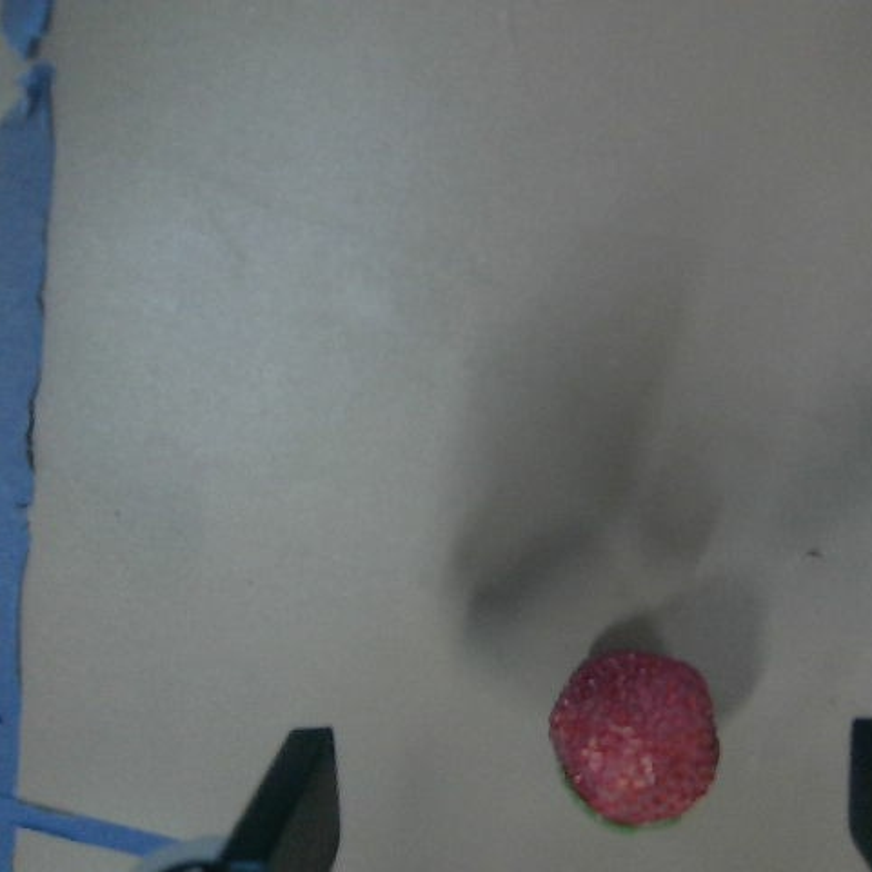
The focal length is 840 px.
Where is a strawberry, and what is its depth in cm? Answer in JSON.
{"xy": [633, 718], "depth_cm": 15.0}
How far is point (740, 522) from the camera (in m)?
0.159
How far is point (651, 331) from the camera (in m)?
0.145
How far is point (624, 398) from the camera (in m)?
0.150
